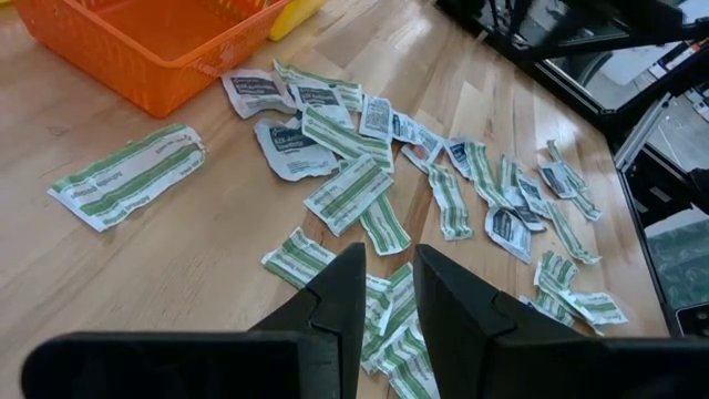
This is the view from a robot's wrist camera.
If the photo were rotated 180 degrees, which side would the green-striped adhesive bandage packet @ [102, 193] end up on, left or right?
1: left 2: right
2
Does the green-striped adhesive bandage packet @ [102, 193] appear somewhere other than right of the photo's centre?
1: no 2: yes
2
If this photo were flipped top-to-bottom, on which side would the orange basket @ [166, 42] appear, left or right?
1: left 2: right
1
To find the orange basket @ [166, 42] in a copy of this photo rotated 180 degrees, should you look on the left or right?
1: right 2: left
1
